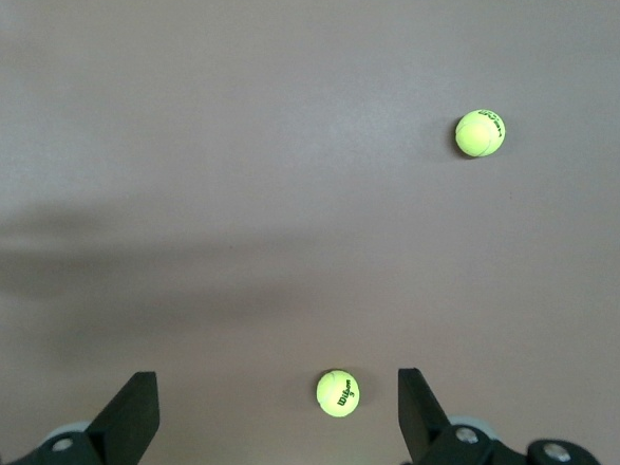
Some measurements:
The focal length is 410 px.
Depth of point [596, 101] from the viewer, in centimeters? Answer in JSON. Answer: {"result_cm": 61.1}
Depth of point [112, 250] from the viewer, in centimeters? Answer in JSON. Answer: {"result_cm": 65.3}
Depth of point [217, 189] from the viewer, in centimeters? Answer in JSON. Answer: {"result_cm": 63.6}
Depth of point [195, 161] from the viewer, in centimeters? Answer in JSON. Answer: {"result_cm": 62.9}
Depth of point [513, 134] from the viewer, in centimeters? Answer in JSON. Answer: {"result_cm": 62.0}
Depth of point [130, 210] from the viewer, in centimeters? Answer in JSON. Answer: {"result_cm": 64.2}
